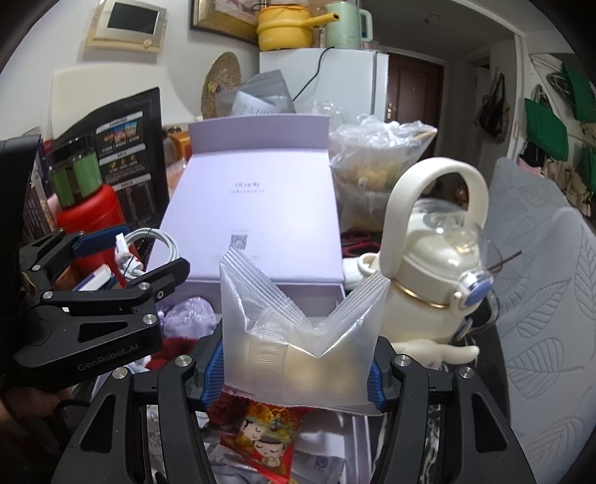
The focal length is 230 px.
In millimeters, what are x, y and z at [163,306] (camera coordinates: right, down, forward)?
(-156, 63, 240)

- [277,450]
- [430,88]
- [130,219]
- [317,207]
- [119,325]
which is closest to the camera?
[119,325]

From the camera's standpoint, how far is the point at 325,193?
281 millimetres

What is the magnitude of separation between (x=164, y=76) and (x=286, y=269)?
61.6cm

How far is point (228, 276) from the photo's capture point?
0.09 meters

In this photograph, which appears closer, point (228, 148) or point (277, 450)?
point (277, 450)

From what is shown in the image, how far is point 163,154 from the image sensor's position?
0.938 feet

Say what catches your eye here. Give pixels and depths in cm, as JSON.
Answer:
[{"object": "frosted plastic zip bag", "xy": [302, 335], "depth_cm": 8.1}, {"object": "cream bottle", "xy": [436, 261], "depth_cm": 11.7}, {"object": "red cartoon packet", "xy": [268, 428], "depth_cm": 10.8}]

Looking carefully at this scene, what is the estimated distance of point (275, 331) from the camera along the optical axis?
8.1cm

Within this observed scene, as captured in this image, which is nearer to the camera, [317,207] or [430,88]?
[317,207]

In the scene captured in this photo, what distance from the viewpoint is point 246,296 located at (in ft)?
0.29

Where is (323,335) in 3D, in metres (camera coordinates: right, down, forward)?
(0.011, 0.030, 0.081)

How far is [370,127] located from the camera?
0.979 ft

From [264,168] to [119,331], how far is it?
27.8cm

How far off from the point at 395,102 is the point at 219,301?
3.75 m

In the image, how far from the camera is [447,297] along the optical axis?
115mm

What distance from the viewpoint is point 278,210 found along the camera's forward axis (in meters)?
0.27

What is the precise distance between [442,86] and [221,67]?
3.55 meters
